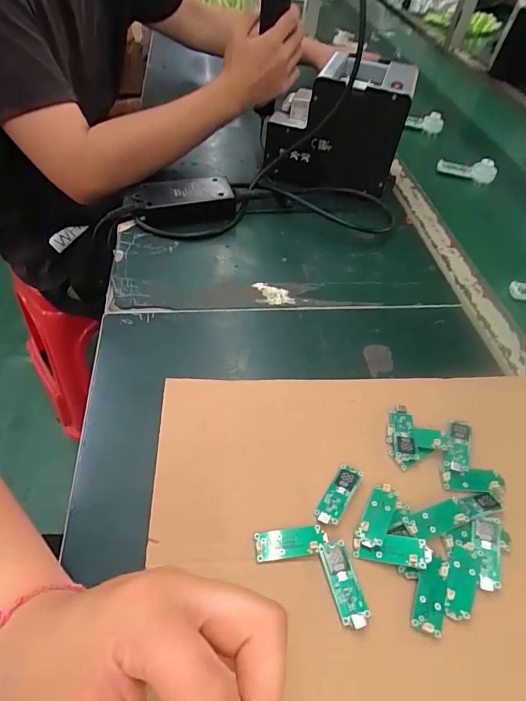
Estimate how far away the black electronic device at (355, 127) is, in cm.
59.7
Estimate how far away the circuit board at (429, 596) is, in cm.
28.1
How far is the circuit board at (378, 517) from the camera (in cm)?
31.0
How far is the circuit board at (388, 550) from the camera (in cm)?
29.3
